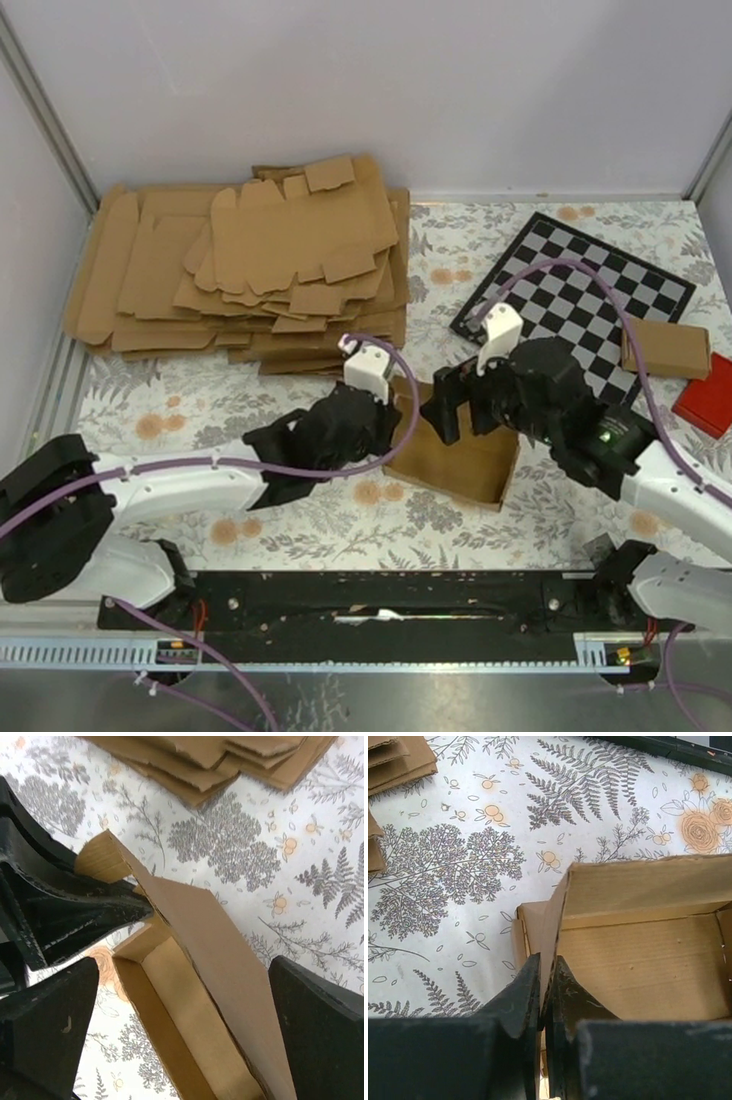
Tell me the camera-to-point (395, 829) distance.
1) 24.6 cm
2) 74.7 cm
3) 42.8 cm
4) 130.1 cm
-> 1
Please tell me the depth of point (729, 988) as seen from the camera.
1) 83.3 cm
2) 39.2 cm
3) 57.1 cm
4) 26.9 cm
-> 4
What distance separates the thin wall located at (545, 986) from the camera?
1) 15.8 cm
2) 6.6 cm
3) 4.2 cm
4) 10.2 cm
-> 4
